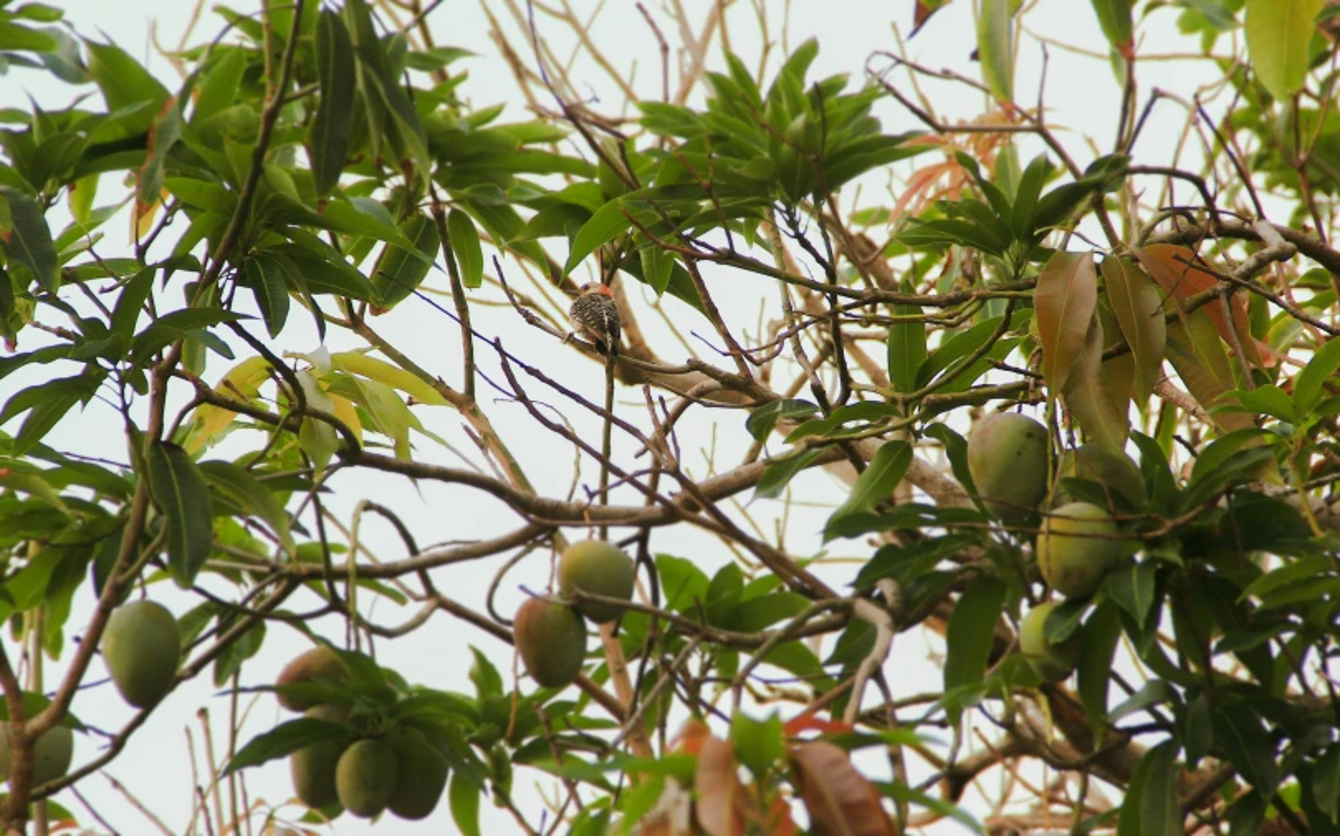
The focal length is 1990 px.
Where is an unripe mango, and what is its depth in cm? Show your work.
Pixel: (143, 651)
Edges: (141, 601), (144, 707)
Size in pixels = √((144 - 141)² + (707 - 601)²) = 106 px
Actual size ≈ 9.5 cm
Depth = focal length · actual size / size in pixels = 1990 · 9.5 / 106 = 178.3 cm
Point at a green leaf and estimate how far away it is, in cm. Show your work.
Pixel: (331, 101)
Edges: (328, 194), (336, 12)
Size in pixels = √((336 - 328)² + (194 - 12)²) = 182 px
Actual size ≈ 15.5 cm
Depth = focal length · actual size / size in pixels = 1990 · 15.5 / 182 = 169.5 cm
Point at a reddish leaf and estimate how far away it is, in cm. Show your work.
Pixel: (1064, 312)
Edges: (1052, 393), (1072, 254)
Size in pixels = √((1072 - 1052)² + (393 - 254)²) = 140 px
Actual size ≈ 12.3 cm
Depth = focal length · actual size / size in pixels = 1990 · 12.3 / 140 = 174.8 cm
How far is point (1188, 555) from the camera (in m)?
1.81
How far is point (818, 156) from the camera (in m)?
2.02
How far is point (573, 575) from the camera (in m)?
1.86
